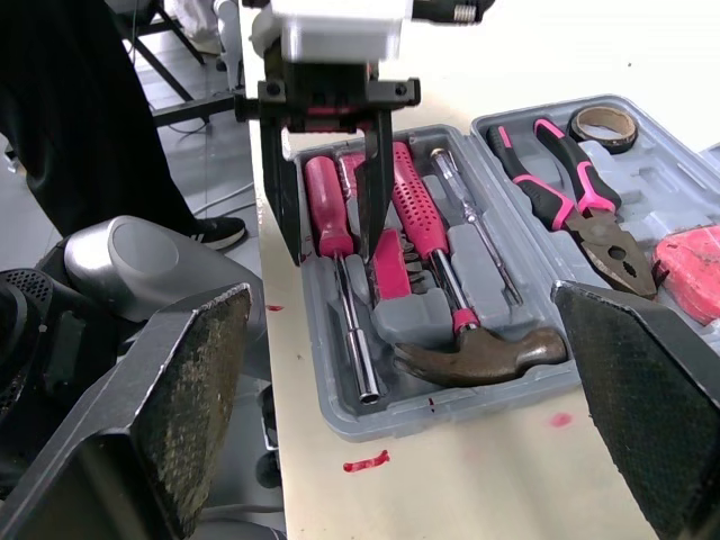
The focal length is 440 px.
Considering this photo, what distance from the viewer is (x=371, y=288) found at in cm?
22.4

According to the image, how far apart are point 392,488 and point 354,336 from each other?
0.216 feet

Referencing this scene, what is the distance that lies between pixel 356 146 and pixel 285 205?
102mm

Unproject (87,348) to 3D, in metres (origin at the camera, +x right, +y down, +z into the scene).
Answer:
(-0.174, 0.052, 0.278)

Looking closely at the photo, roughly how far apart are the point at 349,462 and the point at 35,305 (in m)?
0.21

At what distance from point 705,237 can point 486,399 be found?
5.82 inches

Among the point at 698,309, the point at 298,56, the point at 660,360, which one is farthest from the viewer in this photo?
the point at 698,309

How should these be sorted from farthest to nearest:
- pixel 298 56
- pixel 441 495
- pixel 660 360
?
pixel 441 495 > pixel 298 56 > pixel 660 360

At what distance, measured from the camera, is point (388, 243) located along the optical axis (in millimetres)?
239

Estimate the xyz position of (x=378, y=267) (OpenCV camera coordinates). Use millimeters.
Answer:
(10, 0, 229)

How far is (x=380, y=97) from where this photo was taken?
0.653 feet

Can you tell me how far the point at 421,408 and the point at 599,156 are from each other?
0.20m

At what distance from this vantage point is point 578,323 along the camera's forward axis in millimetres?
90

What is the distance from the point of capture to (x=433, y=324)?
0.20 metres

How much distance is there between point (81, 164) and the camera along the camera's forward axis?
2.637ft

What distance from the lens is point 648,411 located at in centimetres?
6.9

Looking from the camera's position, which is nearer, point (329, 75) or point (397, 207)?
point (329, 75)

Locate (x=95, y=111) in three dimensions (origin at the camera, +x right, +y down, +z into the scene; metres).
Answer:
(-0.476, -0.280, 0.785)

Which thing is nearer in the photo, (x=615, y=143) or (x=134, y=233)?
(x=615, y=143)

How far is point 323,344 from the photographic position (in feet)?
0.67

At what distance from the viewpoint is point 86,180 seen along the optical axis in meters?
0.81

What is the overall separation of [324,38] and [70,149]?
0.83m

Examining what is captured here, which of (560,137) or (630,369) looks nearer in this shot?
(630,369)
